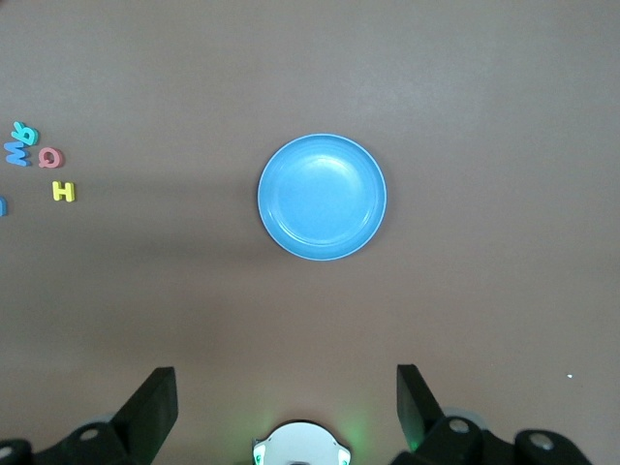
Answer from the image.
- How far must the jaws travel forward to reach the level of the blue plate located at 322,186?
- Approximately 0.437 m.
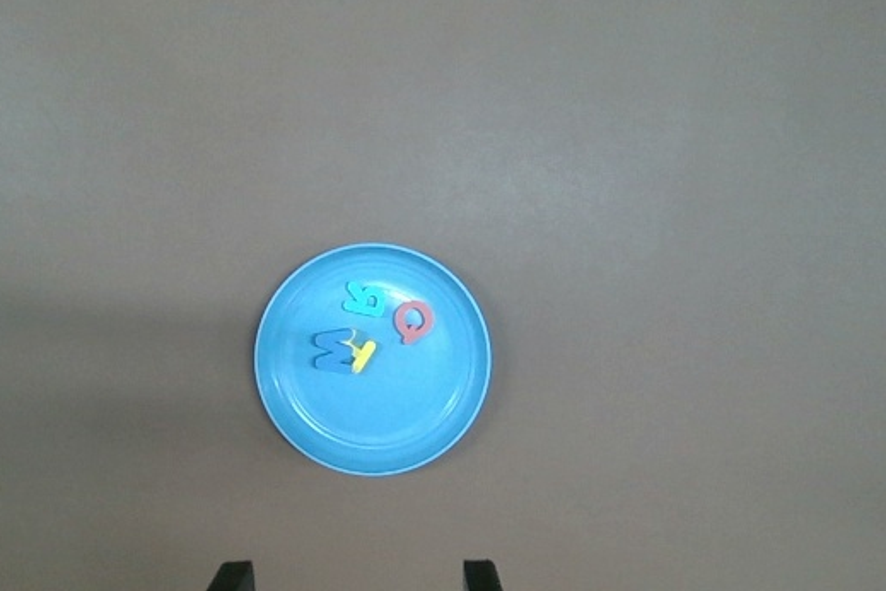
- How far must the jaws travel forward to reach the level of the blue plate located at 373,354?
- Approximately 0.409 m.
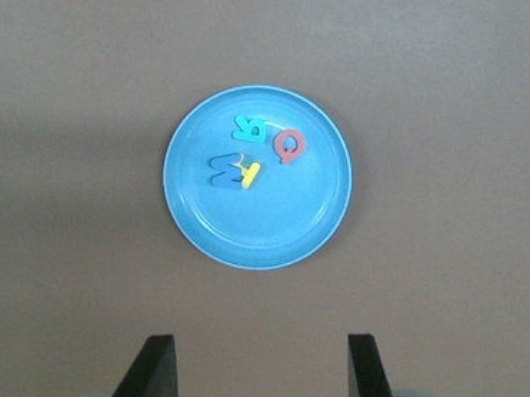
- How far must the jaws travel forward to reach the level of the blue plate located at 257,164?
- Approximately 0.433 m.
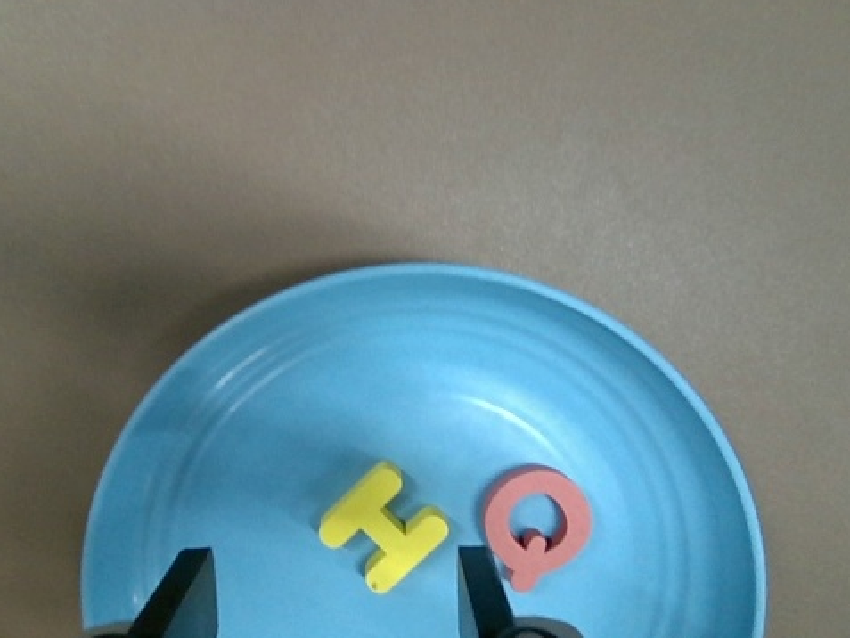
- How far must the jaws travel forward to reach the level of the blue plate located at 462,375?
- Approximately 0.049 m.
